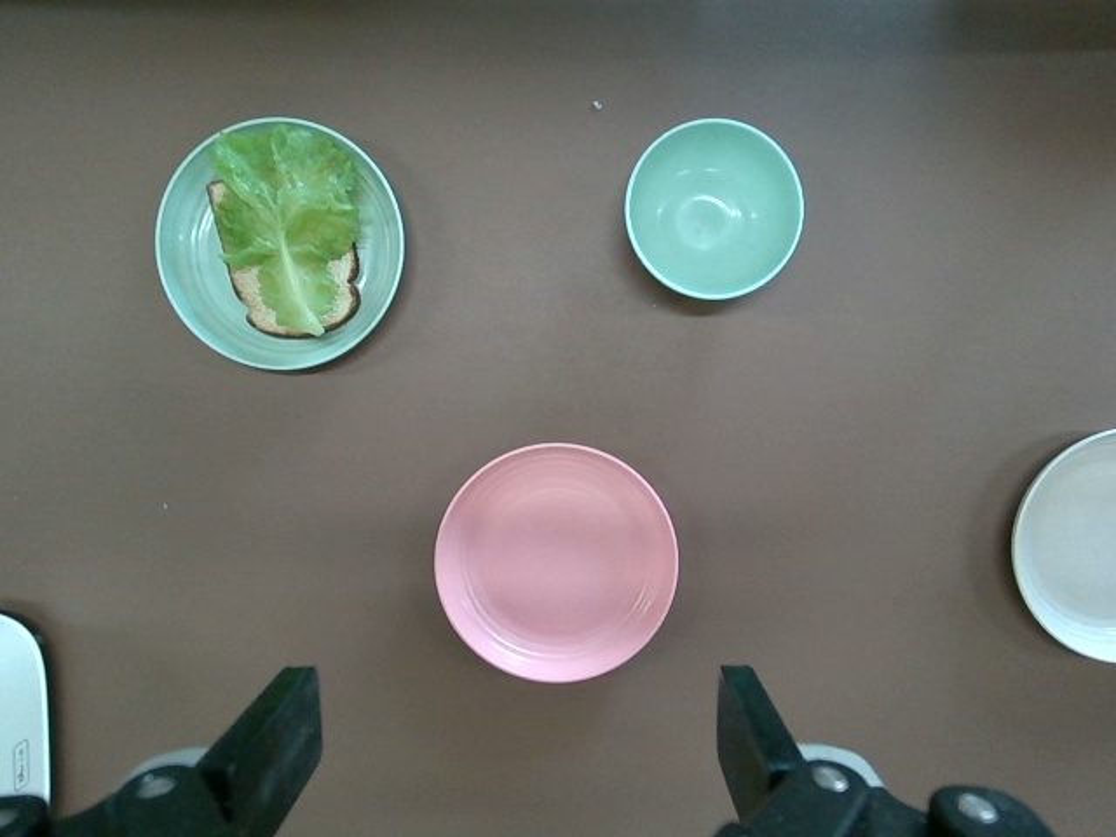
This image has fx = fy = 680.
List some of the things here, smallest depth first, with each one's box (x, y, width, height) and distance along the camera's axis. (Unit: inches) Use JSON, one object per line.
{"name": "green lettuce leaf", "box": [211, 126, 148, 209], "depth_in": 20.8}
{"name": "green bowl", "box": [624, 119, 180, 181], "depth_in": 21.5}
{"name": "bread slice", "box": [208, 181, 153, 157], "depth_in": 21.5}
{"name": "green plate", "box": [155, 117, 250, 254], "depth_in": 21.7}
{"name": "white plate", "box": [1013, 429, 103, 234], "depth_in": 21.8}
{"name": "pink plate", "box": [436, 443, 242, 239], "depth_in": 22.6}

